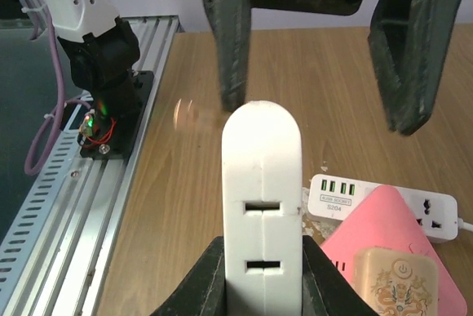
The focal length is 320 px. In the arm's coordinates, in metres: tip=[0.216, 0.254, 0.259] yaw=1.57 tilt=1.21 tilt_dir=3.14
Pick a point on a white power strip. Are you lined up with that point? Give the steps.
White power strip: pixel (336, 196)
Spot straight below the gripper: (263, 254)
Gap right in the picture ~ 0.082 m
Gap up in the picture ~ 0.161 m
Picture right, in the arm's axes = (cos(yaw), sin(yaw)) = (cos(1.57), sin(1.57)) = (0.001, 1.000)
Picture up, in the arm's axes = (-sin(yaw), cos(yaw)) = (-1.000, 0.001)
Move = gap right * picture right + gap up * picture up = 0.082 * (0.001, 1.000) + 0.161 * (-1.000, 0.001) = (-0.161, 0.082) m
Target = tip + move = (0.216, 0.254) + (-0.161, 0.082) = (0.055, 0.336) m
Distance to move = sqrt((-0.161)**2 + 0.082**2) = 0.181 m
Lined up (within 0.02 m)? 0.181 >= 0.02, so no
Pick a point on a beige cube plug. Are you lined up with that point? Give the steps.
Beige cube plug: pixel (397, 282)
Spot straight below the gripper: (263, 254)
Gap right in the picture ~ 0.102 m
Gap up in the picture ~ 0.046 m (measured in the arm's xy plane; from this camera angle, the point appears below the landing spot)
Picture right, in the arm's axes = (cos(yaw), sin(yaw)) = (cos(1.57), sin(1.57)) = (0.001, 1.000)
Picture up, in the arm's axes = (-sin(yaw), cos(yaw)) = (-1.000, 0.001)
Move = gap right * picture right + gap up * picture up = 0.102 * (0.001, 1.000) + 0.046 * (-1.000, 0.001) = (-0.046, 0.102) m
Target = tip + move = (0.216, 0.254) + (-0.046, 0.102) = (0.170, 0.356) m
Distance to move = sqrt((-0.046)**2 + 0.102**2) = 0.112 m
Lined up (within 0.02 m)? 0.112 >= 0.02, so no
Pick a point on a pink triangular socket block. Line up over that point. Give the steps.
Pink triangular socket block: pixel (383, 221)
Spot straight below the gripper: (263, 254)
Gap right in the picture ~ 0.119 m
Gap up in the picture ~ 0.117 m
Picture right, in the arm's axes = (cos(yaw), sin(yaw)) = (cos(1.57), sin(1.57)) = (0.001, 1.000)
Picture up, in the arm's axes = (-sin(yaw), cos(yaw)) = (-1.000, 0.001)
Move = gap right * picture right + gap up * picture up = 0.119 * (0.001, 1.000) + 0.117 * (-1.000, 0.001) = (-0.117, 0.119) m
Target = tip + move = (0.216, 0.254) + (-0.117, 0.119) = (0.099, 0.373) m
Distance to move = sqrt((-0.117)**2 + 0.119**2) = 0.167 m
Lined up before moving (within 0.02 m)? 0.167 >= 0.02, so no
